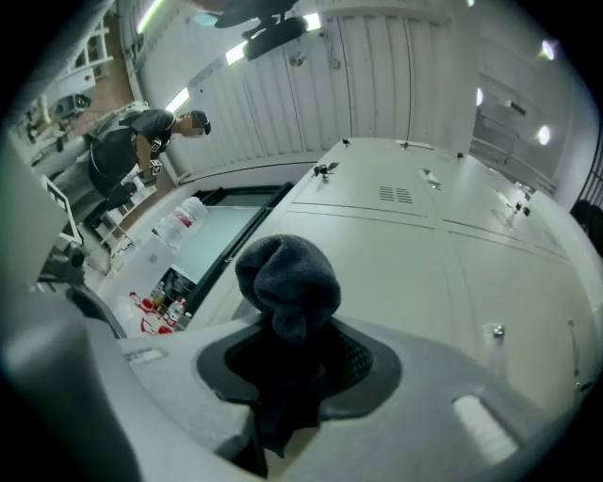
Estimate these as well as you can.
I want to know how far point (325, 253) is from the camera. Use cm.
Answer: 19.0 cm
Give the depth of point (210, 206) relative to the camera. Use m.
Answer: 2.421 m
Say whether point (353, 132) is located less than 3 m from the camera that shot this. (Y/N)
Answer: Y
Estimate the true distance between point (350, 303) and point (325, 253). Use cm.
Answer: 7.4 cm
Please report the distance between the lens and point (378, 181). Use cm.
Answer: 31.4 cm
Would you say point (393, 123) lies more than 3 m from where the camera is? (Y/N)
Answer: N
